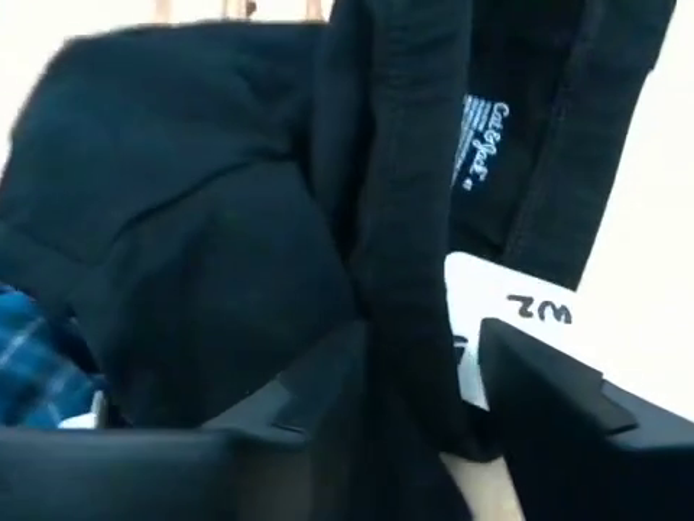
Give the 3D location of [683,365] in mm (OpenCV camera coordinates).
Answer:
(80, 25, 107)

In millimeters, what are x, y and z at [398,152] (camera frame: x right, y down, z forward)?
(11, -23, 98)

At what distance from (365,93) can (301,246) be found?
0.125ft

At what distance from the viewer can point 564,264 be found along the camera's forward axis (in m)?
0.122

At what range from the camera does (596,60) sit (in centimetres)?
13.3

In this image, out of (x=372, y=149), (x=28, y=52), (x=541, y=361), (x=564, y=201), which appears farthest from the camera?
(x=28, y=52)

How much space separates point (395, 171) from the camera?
0.323 feet

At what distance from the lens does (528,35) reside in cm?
13.6

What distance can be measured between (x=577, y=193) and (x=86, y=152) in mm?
129

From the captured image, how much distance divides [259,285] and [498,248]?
0.064 meters

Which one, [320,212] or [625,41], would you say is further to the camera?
[625,41]

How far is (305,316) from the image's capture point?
0.339 feet

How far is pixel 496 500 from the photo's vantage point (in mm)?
109

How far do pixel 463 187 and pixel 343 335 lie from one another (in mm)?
57

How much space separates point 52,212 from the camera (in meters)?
0.118

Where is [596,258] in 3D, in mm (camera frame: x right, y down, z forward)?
(67, -1, 123)

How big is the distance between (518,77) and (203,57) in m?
0.088

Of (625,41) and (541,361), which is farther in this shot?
(625,41)

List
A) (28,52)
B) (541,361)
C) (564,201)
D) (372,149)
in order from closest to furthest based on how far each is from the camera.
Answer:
(541,361) → (372,149) → (564,201) → (28,52)

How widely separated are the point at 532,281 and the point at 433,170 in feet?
0.133

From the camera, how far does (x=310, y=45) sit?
0.415 ft

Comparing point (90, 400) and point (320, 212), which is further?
point (90, 400)

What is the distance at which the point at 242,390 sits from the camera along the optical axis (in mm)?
104
